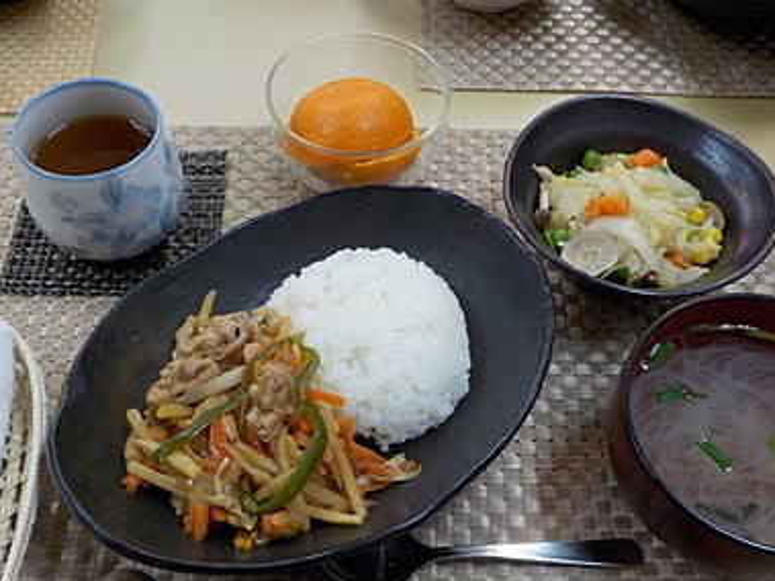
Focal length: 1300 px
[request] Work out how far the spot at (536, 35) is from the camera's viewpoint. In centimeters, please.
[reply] 70.0
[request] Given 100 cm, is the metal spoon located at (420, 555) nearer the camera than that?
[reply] Yes
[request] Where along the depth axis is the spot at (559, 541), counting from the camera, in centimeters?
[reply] 50.4
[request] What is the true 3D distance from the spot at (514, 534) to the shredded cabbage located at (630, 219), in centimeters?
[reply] 15.2
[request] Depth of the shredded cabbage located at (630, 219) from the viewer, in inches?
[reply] 22.2
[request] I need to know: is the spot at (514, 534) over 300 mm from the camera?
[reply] Yes
